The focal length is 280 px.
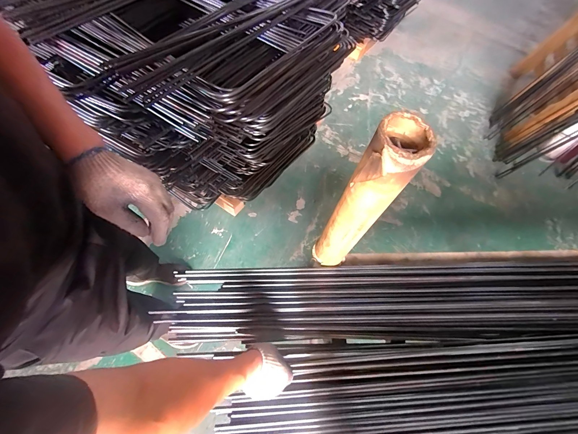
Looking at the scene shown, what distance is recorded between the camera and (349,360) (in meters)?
0.707

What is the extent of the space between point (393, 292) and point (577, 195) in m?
1.828

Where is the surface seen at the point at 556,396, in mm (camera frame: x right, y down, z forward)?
(669, 449, 690)

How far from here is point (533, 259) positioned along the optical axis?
883 millimetres

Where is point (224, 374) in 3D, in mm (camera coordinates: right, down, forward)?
(-107, 261, 456)

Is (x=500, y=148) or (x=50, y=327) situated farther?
(x=500, y=148)

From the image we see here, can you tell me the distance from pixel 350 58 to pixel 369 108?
0.537 m

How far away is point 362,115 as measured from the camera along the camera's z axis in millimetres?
2006

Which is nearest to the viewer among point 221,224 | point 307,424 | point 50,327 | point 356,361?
point 50,327

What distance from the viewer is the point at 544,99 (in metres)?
1.806

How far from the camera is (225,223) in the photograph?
152.9 centimetres

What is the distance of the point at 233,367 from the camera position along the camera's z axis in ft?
1.628

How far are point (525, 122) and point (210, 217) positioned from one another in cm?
212.8

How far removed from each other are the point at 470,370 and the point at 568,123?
1.724 meters

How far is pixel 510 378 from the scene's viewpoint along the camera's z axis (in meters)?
0.708

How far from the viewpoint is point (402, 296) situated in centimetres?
78.8

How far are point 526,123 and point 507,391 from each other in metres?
1.844

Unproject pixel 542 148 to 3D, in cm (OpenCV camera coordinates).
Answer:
(158.6, -43.1, 173.0)

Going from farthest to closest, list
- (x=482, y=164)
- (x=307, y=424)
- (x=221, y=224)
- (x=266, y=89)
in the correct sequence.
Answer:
1. (x=482, y=164)
2. (x=221, y=224)
3. (x=266, y=89)
4. (x=307, y=424)

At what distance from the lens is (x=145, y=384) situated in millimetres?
345

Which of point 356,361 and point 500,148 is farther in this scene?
point 500,148

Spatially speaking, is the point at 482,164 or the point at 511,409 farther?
the point at 482,164

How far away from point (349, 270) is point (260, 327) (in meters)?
0.300
